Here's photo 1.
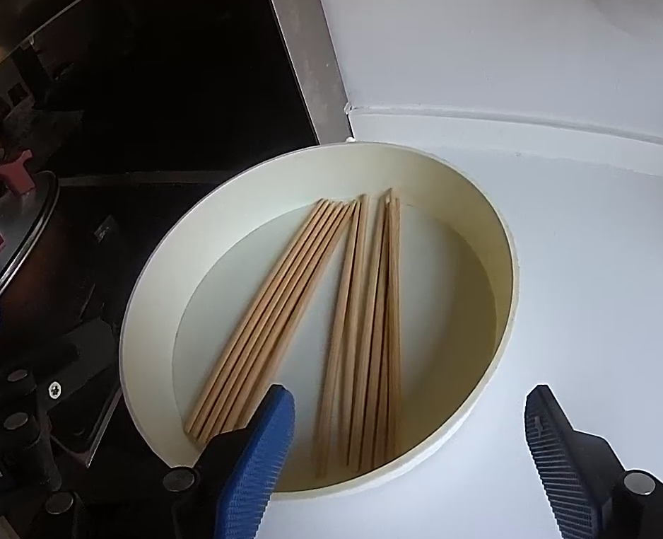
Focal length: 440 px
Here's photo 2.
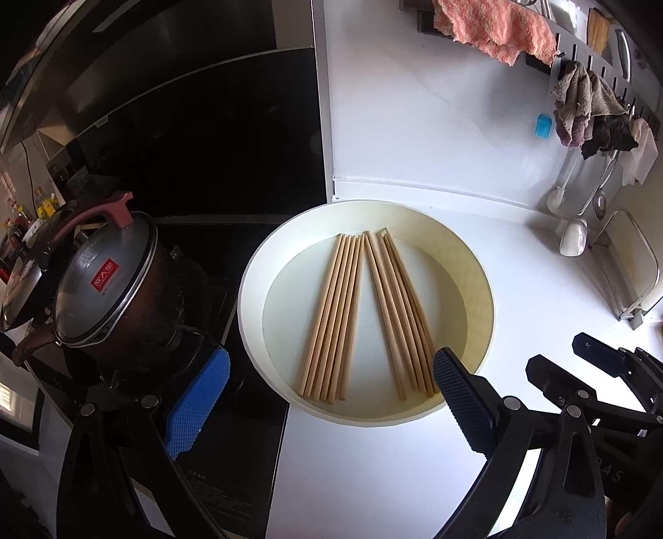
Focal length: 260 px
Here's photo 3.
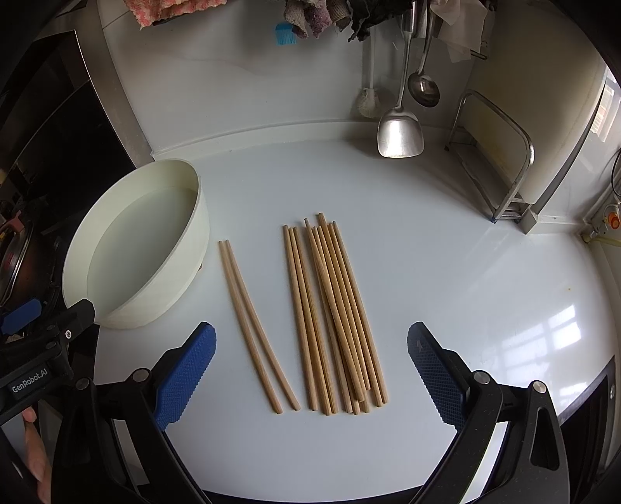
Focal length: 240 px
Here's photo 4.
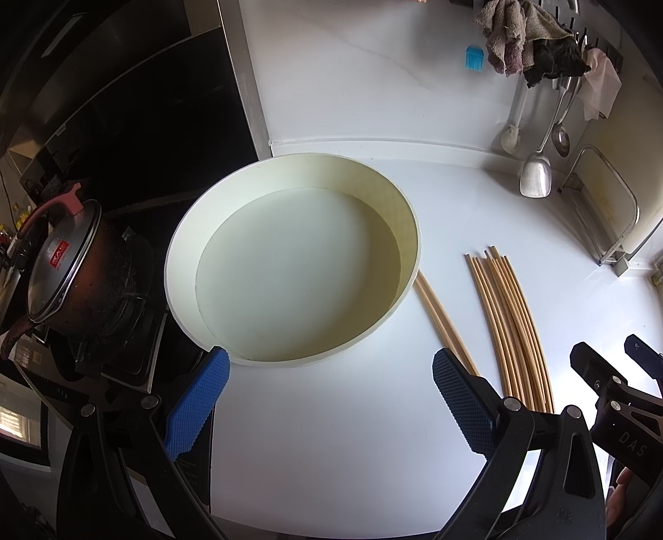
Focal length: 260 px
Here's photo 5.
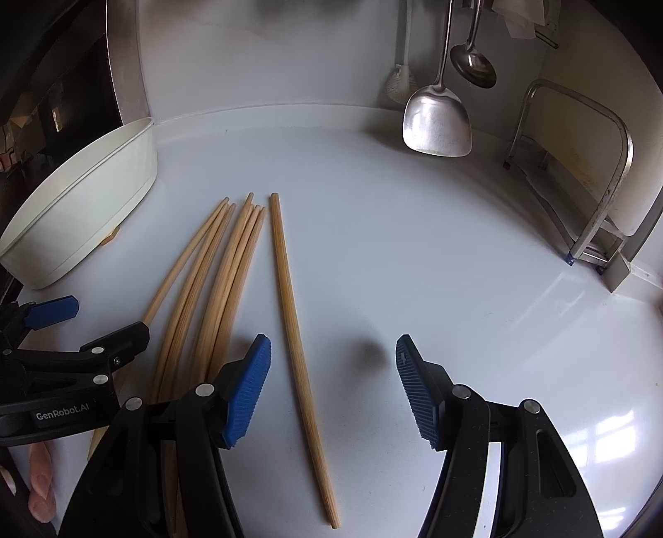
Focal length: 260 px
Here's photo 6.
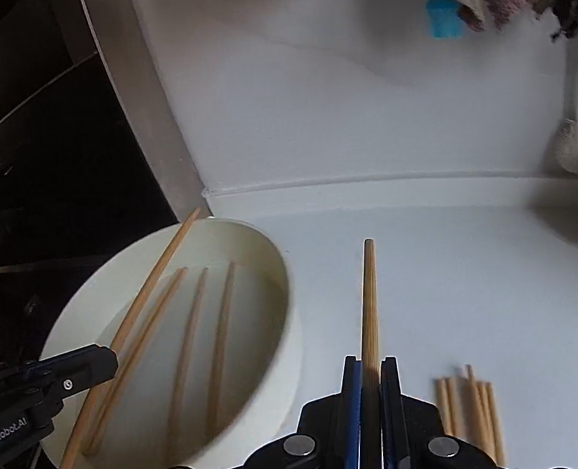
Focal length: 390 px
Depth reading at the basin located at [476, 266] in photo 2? Approximately 27.5 centimeters.
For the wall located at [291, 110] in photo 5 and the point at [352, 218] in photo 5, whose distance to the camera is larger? The wall located at [291, 110] in photo 5.
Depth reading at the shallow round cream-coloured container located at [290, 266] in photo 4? Approximately 29.7 centimeters.
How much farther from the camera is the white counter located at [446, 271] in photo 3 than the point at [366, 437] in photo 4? 6.6 centimeters.
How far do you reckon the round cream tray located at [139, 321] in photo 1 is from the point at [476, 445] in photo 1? Approximately 26.5 centimeters.
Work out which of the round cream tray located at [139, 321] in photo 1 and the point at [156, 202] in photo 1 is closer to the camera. The round cream tray located at [139, 321] in photo 1.
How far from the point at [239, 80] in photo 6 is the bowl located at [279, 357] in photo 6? Approximately 32.3 centimeters.
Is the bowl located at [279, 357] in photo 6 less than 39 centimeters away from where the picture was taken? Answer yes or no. Yes.
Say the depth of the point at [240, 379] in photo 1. Approximately 30.7 centimeters.
